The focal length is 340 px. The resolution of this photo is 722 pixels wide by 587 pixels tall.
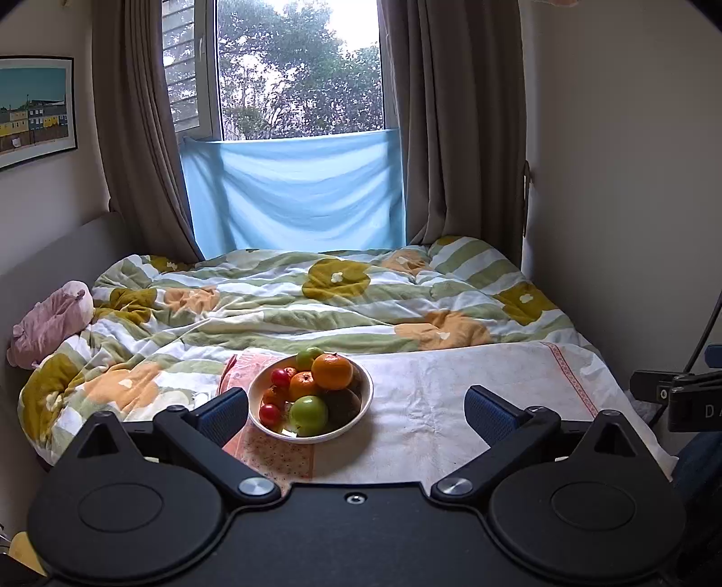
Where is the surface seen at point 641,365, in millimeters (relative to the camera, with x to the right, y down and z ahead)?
(920, 164, 784)

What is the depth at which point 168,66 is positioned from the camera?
4.111ft

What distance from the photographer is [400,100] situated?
4.131 feet

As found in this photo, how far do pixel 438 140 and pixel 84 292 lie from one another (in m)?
1.52

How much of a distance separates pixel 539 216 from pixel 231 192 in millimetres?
1560

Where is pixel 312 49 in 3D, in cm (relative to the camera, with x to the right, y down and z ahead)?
(-21.6, -132.8, 130.0)

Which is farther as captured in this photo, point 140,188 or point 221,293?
point 140,188

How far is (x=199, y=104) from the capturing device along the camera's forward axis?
138.2 centimetres

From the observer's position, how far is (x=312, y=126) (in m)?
1.51

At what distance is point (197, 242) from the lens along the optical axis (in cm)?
170.2

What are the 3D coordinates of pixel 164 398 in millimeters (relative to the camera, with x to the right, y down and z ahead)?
(-520, 231, 792)

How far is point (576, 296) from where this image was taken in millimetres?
1164

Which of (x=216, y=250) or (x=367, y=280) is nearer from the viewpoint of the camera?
(x=367, y=280)

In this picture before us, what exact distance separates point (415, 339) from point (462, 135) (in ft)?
3.13

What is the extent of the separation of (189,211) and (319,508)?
1.84m

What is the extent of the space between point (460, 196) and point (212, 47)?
1499mm

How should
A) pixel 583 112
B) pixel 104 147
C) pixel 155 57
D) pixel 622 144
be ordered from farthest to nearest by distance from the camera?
pixel 104 147
pixel 155 57
pixel 583 112
pixel 622 144

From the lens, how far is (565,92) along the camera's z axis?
0.94 metres

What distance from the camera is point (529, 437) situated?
0.08 meters

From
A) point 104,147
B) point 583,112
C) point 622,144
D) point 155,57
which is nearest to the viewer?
point 622,144

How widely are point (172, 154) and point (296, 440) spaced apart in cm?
160.0

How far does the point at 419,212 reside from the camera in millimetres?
1499

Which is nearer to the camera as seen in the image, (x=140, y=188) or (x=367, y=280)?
(x=367, y=280)
